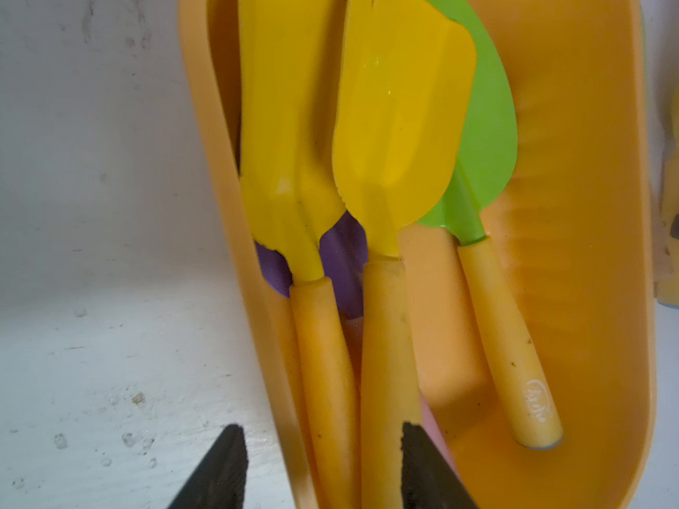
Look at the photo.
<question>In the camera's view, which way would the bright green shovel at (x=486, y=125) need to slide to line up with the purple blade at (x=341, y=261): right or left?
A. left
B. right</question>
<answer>A</answer>
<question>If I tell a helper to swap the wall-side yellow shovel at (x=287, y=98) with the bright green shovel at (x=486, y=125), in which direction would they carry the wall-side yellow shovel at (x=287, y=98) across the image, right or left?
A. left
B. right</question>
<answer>B</answer>
